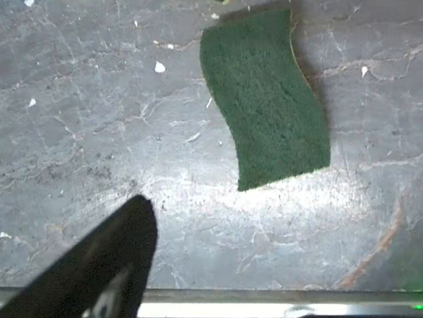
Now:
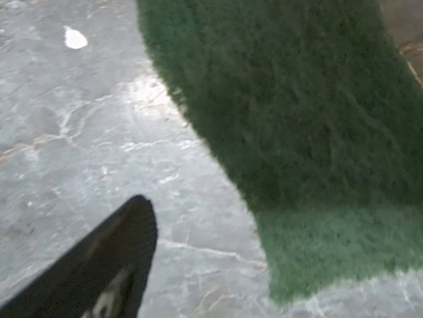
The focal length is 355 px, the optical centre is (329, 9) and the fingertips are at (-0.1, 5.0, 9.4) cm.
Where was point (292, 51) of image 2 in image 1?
[258, 68]
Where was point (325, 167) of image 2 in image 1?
[267, 119]
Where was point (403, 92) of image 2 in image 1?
[299, 85]
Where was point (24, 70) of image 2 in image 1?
[130, 82]
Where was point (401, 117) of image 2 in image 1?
[298, 97]
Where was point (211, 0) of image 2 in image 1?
[229, 47]
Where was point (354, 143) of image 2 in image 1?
[280, 107]
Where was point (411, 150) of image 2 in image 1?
[302, 111]
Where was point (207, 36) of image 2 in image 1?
[226, 61]
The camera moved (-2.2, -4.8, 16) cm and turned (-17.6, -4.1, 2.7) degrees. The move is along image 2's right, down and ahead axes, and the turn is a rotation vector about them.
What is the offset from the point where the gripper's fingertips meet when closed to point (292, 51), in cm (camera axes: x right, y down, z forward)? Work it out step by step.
Match in image 1: (258, 68)
Lens distortion: small, but non-square pixels can throw off triangulation
Depth ≈ 9.5 cm
Right of the camera = (x − centre x) × depth ÷ focal length = (292 − 329) × 9.5 ÷ 355 = -1.0 cm
Down from the camera = (y − centre y) × depth ÷ focal length = (51 − 9) × 9.5 ÷ 355 = 1.1 cm
From the fingertips = (right, down, depth) − fingertips = (-1.0, 1.1, 9.5) − (-0.1, 5.0, 9.4) = (-0.9, -3.9, 0.1) cm
Between the fingers? no
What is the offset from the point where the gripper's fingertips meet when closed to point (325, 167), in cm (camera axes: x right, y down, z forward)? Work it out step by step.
Match in image 1: (267, 119)
Lens distortion: small
Corrected for the turn = (267, 119) rotated by (17.6, 4.1, -2.7) degrees = (298, 8)
Disparity in y = 8 − 167 = -159 px
Pixels from centre = 8 − 9 = -1 px
Depth = (focal length × move down − pixels from centre × move ahead) ÷ disparity = (355 × (-4.8) − (-1) × 16) ÷ (-159) = (-1704 − (-16)) ÷ (-159) = -1688 ÷ (-159) = 10.6 cm
Right of the camera ≈ -0.1 cm
Down from the camera ≈ 4.4 cm
From the fingertips = (right, down, depth) − fingertips = (-0.1, 4.4, 10.6) − (-0.1, 5.0, 9.4) = (0.0, -0.6, 1.2) cm
Between the fingers? maybe
